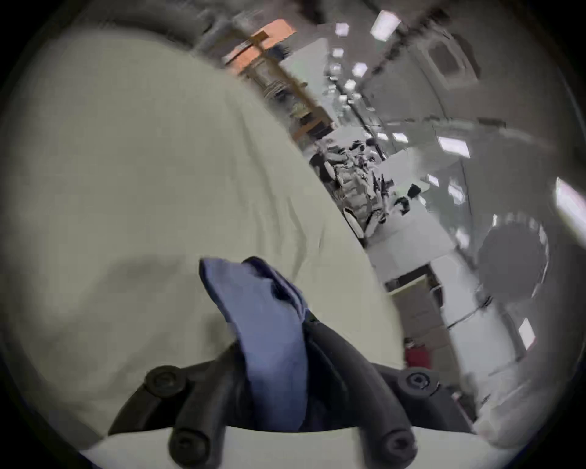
Depth-wise, the spot at pixel <402, 165> exceeds the spot at pixel <356, 345> by 448.0 centimetres.
Seen from the camera, the spot at pixel <222, 216> lies at a depth of 19.6 centimetres.
Measured from the camera, the spot at pixel <177, 186> is 15.4 centimetres away.
